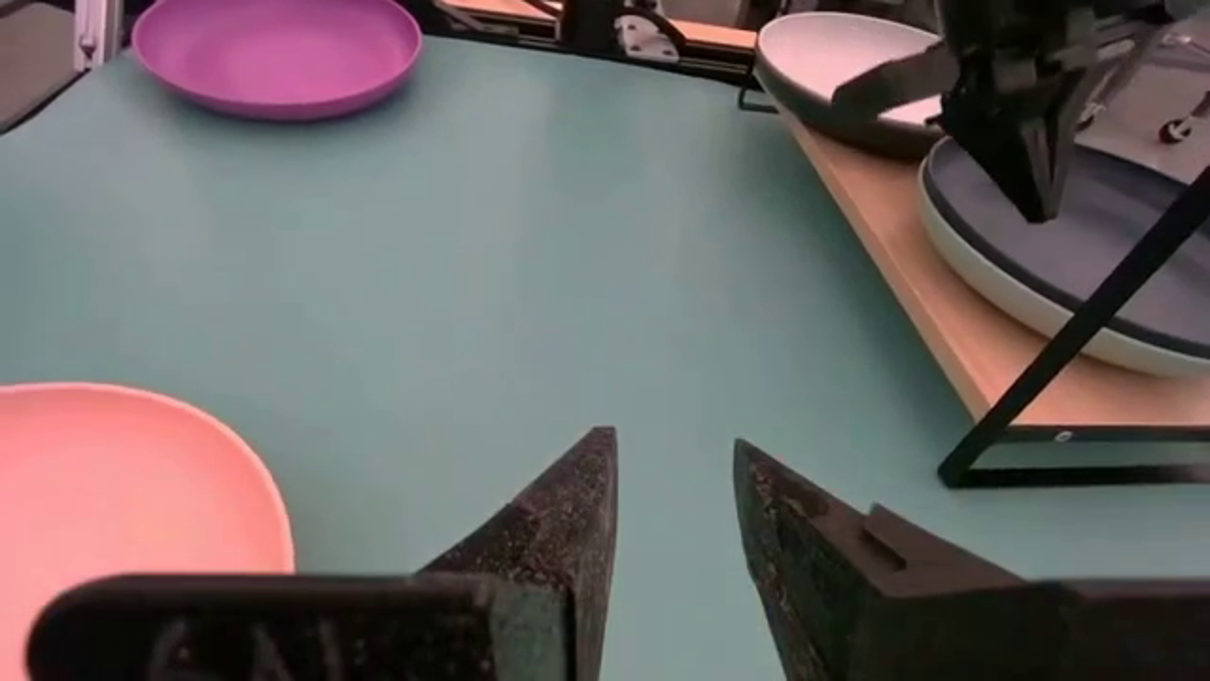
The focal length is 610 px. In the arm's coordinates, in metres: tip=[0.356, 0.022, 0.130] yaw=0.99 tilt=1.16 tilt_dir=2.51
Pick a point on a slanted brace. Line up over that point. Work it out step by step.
Slanted brace: pixel (1095, 324)
Going straight down, the gripper lands: below the image
Offset right in the image ≈ 0.174 m
Offset up in the image ≈ 0.098 m
Image right, in the arm's axes = (cos(yaw), sin(yaw)) = (cos(0.99), sin(0.99)) = (0.549, 0.836)
Image up, in the arm's axes = (-sin(yaw), cos(yaw)) = (-0.836, 0.549)
Move = offset right × image right + offset up × image up = 0.174 × (0.549, 0.836) + 0.098 × (-0.836, 0.549) = (0.014, 0.199) m
Goal = tip + move = (0.356, 0.022) + (0.014, 0.199) = (0.370, 0.221) m
Distance to move = √(0.014² + 0.199²) = 0.199 m
Lined up already (within 0.02 m)? 0.199 ≥ 0.02, so no
